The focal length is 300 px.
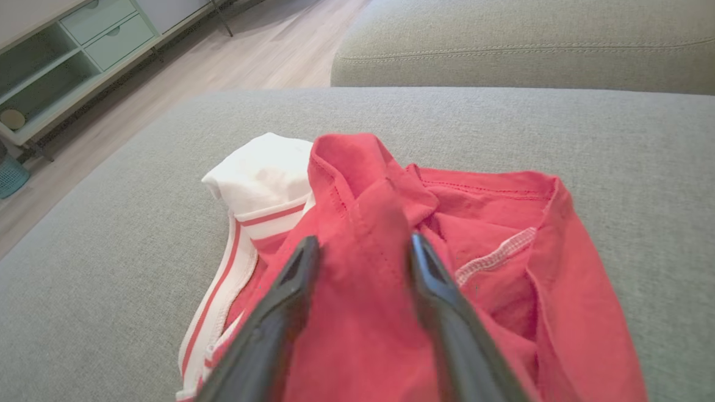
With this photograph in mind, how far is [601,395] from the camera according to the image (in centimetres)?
10.1

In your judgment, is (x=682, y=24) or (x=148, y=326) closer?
(x=148, y=326)

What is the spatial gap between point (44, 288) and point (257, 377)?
0.355 m

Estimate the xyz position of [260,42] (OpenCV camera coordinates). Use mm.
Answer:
(-552, -900, 1756)

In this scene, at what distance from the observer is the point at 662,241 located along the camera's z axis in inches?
5.64

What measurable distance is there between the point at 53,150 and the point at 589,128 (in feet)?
7.657

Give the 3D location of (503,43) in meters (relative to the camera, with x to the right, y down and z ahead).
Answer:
(0.192, -0.207, 0.402)

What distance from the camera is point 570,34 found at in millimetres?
370

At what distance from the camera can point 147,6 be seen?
1.801 meters

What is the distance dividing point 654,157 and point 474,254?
0.143 meters

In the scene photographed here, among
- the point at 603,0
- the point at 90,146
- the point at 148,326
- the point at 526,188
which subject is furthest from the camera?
the point at 90,146

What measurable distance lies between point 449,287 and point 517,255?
0.080m

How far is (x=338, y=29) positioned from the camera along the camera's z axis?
1553 mm

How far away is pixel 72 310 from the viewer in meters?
0.240

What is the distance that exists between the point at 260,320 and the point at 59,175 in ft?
6.237

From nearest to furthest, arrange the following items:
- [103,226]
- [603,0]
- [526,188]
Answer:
[526,188], [103,226], [603,0]

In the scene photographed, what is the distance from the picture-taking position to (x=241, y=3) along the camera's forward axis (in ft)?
7.830

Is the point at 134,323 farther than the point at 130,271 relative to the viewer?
No

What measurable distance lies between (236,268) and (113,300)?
0.414 ft

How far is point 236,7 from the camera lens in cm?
238.0

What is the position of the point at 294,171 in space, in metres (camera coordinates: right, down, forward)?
(-0.041, -0.019, 0.197)

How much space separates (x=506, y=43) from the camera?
40.0 centimetres

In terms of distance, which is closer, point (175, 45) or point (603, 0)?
point (603, 0)
